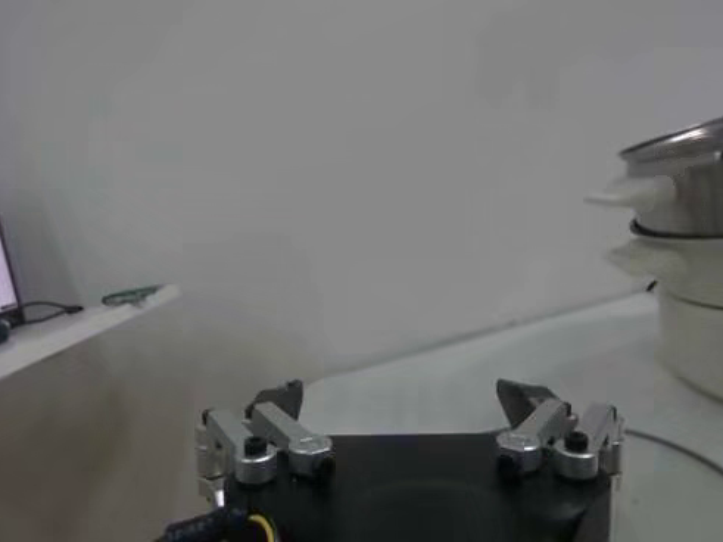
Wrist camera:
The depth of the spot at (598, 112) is 67cm.
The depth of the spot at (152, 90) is 75cm.
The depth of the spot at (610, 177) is 69cm.
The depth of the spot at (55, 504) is 89cm.
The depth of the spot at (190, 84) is 74cm.
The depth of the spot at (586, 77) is 66cm.
